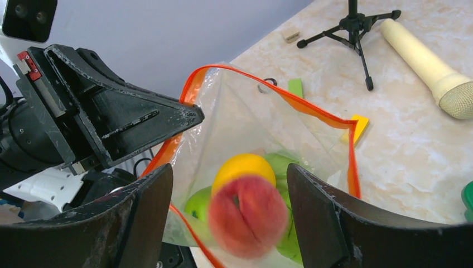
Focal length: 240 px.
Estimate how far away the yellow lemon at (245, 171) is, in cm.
25.3
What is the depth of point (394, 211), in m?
0.300
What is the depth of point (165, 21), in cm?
53.4
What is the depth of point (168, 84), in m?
0.628
